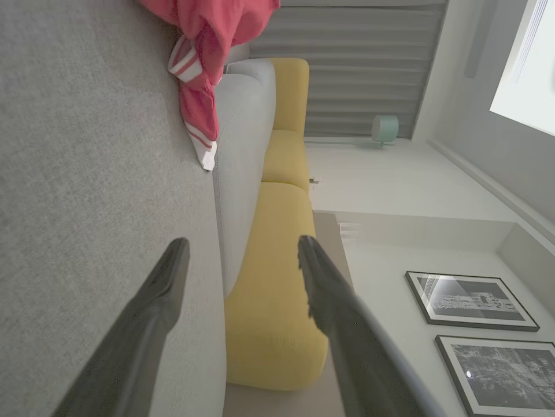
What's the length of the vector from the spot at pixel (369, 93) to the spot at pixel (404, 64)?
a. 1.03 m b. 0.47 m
b
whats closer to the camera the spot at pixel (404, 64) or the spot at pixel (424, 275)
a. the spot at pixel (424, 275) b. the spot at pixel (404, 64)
a
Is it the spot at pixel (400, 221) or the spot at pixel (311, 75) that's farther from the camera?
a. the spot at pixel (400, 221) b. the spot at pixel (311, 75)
b
